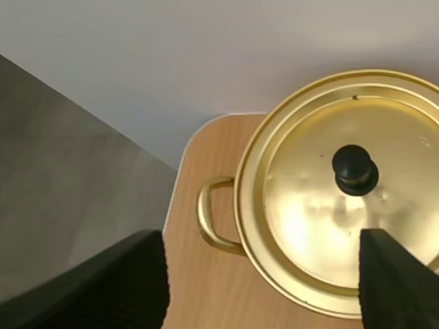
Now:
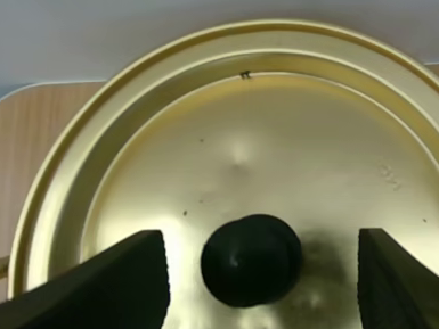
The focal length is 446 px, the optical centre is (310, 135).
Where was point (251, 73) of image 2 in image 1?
[358, 96]
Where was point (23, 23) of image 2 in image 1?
[244, 72]
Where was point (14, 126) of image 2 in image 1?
[215, 137]
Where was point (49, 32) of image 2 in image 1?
[254, 78]
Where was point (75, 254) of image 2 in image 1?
[263, 178]
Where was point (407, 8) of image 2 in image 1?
out of view
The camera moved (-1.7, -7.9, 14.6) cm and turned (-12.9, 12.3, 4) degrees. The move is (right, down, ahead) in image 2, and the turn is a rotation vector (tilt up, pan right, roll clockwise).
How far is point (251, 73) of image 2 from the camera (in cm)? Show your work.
Same point in image 1: (358, 96)
Lens distortion: small
Without the rotation = (358, 96) rotated by (12.9, -12.3, -4) degrees = (255, -9)
Shift in y = -9 - 73 = -82 px
Pixels from centre = -9 - 135 = -144 px
Depth = (focal length × move down - pixels from centre × move ahead) / shift = (446 × (-7.9) - (-144) × 14.6) / (-82) = (-3523.4 - (-2102.4)) / (-82) = -1421 / (-82) = 17.3 cm
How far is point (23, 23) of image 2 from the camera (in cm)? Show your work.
Same point in image 1: (244, 72)
Lens distortion: small
Without the rotation = (244, 72) rotated by (12.9, -12.3, -4) degrees = (125, -34)
Shift in x = 125 - 23 = 102 px
Pixels from centre = 125 - 310 = -185 px
Depth = (focal length × move right - pixels from centre × move ahead) / shift = (446 × (-1.7) - (-185) × 14.6) / 102 = (-758.2 - (-2701)) / 102 = 1942.8 / 102 = 19.0 cm
